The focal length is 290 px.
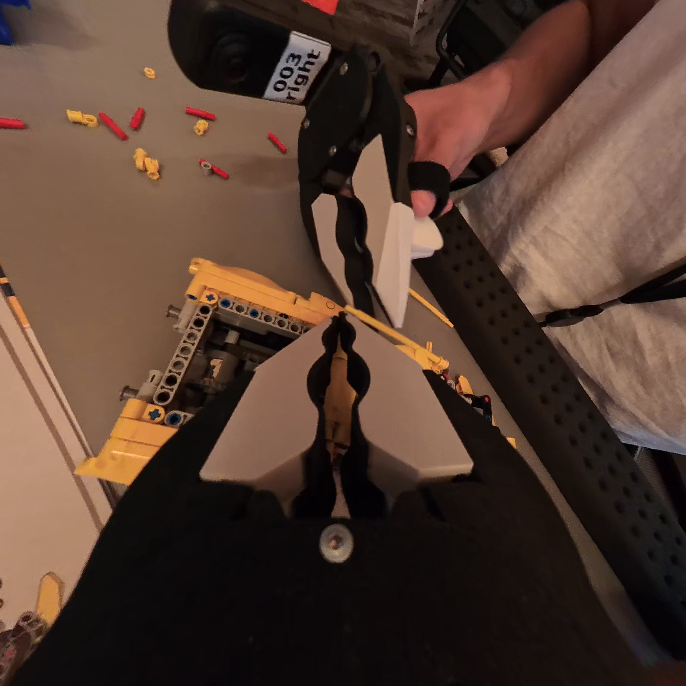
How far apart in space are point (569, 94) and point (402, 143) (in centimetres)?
28.9

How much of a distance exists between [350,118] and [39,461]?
23.8 cm

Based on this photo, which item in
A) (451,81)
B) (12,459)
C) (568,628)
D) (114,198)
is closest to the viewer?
(568,628)

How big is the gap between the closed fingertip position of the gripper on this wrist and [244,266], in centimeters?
11.2

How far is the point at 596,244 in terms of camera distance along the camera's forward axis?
269 millimetres

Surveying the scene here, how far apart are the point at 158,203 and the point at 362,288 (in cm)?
16.8

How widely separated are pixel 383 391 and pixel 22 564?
0.551 ft

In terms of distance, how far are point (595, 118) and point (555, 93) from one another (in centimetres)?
5.2

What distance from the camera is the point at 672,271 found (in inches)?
9.26

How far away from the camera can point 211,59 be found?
138 millimetres

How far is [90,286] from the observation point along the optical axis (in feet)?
0.573

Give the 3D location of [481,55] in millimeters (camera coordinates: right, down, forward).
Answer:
(744, -1549, 1551)

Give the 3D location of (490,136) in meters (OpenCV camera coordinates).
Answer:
(0.129, -0.181, 0.252)

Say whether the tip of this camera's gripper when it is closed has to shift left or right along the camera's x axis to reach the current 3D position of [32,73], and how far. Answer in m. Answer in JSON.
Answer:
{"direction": "left", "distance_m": 0.228}

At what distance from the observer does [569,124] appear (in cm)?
27.0

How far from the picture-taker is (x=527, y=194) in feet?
1.003

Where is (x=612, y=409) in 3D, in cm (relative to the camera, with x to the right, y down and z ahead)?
(27.3, 6.7, 29.1)

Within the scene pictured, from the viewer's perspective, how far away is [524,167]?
30.3 cm

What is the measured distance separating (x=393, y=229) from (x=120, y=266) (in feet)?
0.572

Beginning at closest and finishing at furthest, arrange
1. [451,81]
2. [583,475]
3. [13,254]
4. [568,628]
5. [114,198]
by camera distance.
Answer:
1. [568,628]
2. [13,254]
3. [114,198]
4. [583,475]
5. [451,81]

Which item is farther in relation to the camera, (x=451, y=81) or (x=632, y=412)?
(x=451, y=81)

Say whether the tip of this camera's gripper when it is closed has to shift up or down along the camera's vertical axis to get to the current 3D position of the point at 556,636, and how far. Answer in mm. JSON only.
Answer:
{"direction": "down", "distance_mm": 55}

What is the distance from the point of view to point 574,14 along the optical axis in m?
0.272

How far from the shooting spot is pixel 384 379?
0.301ft

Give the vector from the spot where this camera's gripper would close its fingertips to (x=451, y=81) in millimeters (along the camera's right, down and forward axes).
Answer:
(820, -1966, 2031)

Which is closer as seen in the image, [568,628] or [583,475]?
[568,628]

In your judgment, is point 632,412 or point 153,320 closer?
point 153,320
